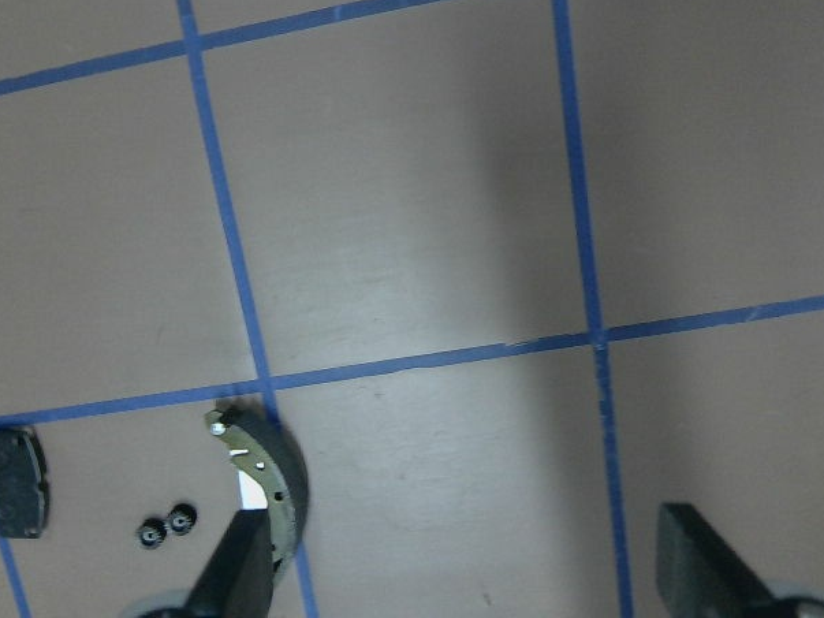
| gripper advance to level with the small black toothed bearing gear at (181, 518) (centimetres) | 31 |
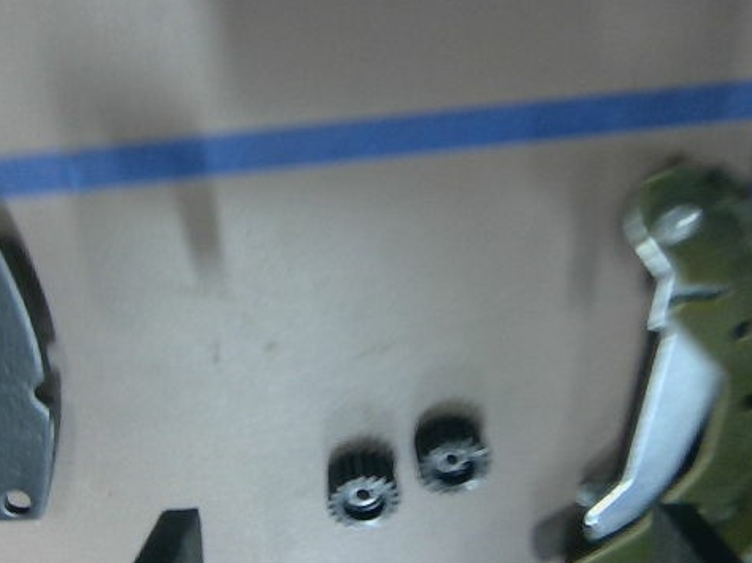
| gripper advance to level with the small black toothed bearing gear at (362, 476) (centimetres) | 5 |
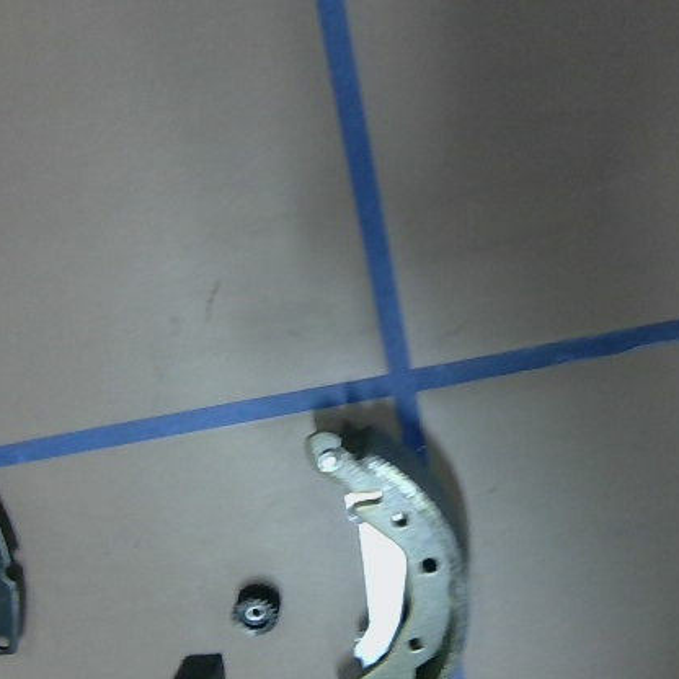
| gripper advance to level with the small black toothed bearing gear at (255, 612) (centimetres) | 18 |
